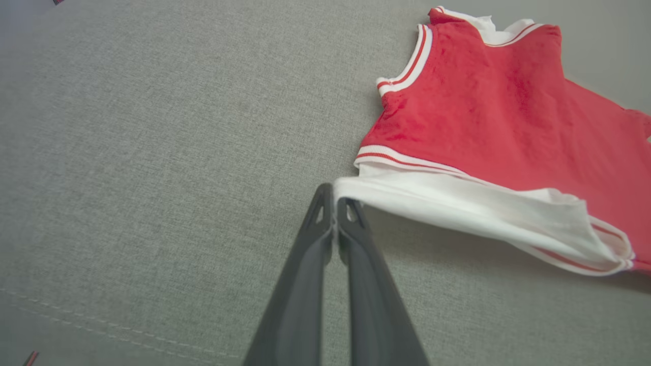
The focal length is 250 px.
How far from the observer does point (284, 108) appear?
18.9 cm

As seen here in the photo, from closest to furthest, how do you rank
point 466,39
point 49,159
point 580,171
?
point 49,159 < point 580,171 < point 466,39

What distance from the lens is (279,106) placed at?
0.619ft

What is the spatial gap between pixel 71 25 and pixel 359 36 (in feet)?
0.827

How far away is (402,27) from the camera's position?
0.935ft

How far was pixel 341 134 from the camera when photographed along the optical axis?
0.189 meters

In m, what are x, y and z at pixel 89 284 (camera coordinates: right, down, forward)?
(-0.122, 0.057, 0.122)

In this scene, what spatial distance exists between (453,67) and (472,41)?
5.2 cm

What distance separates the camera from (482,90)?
241 mm

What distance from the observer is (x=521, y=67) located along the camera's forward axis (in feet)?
0.891

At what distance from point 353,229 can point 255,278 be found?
0.286 feet

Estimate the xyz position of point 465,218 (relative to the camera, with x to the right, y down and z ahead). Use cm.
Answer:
(8.4, 2.6, 14.6)

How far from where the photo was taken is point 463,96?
0.237 metres

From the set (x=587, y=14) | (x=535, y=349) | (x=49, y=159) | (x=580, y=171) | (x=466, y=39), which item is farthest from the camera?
(x=587, y=14)

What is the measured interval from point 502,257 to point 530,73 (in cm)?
21.5

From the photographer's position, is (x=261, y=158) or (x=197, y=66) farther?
(x=197, y=66)

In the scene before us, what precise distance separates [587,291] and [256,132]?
283 mm

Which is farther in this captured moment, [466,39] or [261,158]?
[466,39]

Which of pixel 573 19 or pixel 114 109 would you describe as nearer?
pixel 114 109

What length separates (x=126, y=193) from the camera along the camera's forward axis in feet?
0.461

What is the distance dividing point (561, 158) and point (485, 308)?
172 millimetres

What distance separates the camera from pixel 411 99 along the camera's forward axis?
217 millimetres

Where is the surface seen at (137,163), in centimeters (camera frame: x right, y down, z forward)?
(-11.5, -0.7, 14.8)
